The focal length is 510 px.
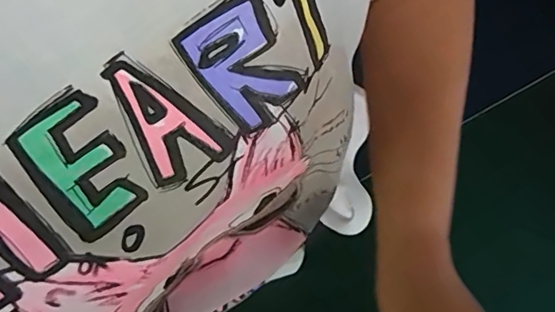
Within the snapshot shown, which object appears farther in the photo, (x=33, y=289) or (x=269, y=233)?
(x=269, y=233)

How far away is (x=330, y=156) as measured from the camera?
0.955ft

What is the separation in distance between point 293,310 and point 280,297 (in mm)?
22

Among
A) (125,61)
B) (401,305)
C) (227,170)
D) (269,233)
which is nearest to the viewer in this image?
(125,61)

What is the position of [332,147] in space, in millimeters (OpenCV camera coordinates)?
(31, -5, 284)

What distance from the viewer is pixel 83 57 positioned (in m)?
0.19

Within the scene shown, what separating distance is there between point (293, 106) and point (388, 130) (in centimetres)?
16.2

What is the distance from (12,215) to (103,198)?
0.03 meters

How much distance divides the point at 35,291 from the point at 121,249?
1.22 inches

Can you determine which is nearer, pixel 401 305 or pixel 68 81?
pixel 68 81

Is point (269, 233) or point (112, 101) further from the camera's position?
point (269, 233)

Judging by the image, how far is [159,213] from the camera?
0.688ft

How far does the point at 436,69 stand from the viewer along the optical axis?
1.126 ft

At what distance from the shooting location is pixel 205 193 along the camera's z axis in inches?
8.27

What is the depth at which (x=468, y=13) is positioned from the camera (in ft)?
1.13

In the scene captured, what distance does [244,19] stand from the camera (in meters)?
0.18

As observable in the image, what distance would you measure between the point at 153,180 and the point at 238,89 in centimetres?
4.9

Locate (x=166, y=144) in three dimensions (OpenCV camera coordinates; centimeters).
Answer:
(-4.1, -0.5, 20.0)

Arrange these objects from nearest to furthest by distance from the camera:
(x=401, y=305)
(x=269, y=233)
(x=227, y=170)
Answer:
(x=227, y=170) < (x=401, y=305) < (x=269, y=233)

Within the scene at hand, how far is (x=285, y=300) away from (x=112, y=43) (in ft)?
1.56

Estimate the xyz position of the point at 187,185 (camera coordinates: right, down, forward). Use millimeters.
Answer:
(-34, 11, 207)

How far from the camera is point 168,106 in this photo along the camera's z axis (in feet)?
0.64

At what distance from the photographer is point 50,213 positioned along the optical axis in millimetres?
198
